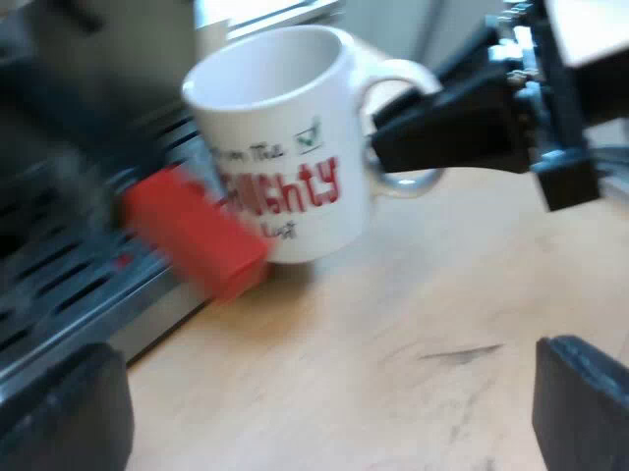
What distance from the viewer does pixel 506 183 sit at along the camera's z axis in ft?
1.89

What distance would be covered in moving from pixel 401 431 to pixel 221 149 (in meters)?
0.21

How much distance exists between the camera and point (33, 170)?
1.232 feet

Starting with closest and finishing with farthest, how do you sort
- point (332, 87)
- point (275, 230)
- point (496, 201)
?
point (332, 87), point (275, 230), point (496, 201)

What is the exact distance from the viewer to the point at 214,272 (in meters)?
0.17

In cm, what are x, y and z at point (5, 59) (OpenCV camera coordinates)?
(-11.0, -6.7, 20.8)

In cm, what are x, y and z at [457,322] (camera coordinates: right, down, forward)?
(9.9, 5.3, 43.9)

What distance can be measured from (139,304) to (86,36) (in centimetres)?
16.4

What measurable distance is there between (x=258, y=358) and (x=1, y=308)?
15.0 cm

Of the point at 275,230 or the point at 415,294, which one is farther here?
the point at 415,294

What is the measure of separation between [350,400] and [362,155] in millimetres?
162

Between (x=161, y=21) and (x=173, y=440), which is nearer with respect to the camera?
(x=173, y=440)

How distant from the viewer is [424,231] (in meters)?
0.50

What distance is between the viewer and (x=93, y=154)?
18.6cm

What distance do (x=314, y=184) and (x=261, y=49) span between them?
88 mm

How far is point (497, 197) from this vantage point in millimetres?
557

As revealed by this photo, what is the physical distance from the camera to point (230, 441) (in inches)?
13.47

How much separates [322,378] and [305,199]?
14.2 cm

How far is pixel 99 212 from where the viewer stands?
365 mm

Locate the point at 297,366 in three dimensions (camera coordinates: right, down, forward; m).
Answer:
(-0.016, 0.075, 0.385)

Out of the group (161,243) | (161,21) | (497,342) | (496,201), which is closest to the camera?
(161,243)

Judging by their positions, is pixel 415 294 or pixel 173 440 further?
pixel 415 294

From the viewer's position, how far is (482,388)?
403mm
